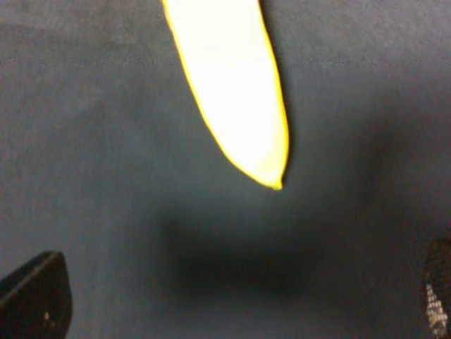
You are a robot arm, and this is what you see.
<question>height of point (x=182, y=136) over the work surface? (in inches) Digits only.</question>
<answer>0.0</answer>
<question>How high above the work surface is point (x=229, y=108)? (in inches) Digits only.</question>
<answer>1.0</answer>
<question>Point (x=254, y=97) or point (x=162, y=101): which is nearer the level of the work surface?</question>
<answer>point (x=162, y=101)</answer>
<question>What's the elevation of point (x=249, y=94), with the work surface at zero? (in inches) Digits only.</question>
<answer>1.0</answer>
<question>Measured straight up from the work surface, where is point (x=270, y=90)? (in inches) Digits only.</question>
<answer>0.9</answer>
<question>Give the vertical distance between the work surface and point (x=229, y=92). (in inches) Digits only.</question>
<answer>1.0</answer>
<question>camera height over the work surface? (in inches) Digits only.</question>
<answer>7.3</answer>
